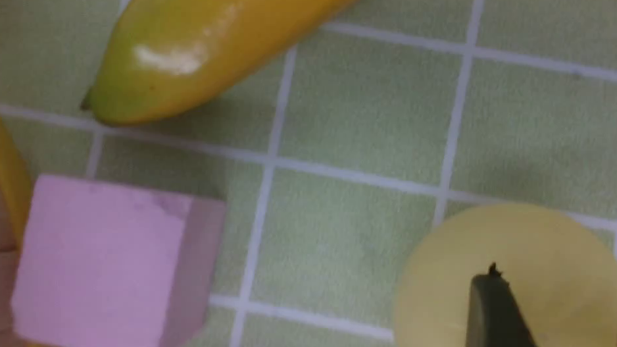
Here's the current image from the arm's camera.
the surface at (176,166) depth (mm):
163
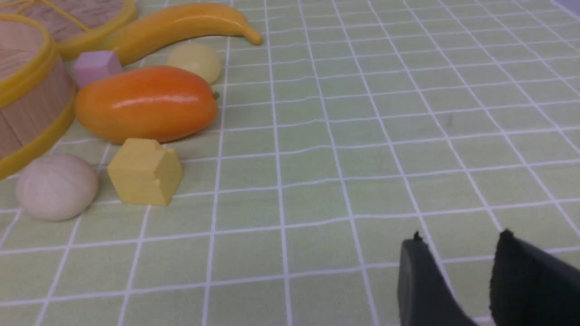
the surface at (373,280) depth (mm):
243
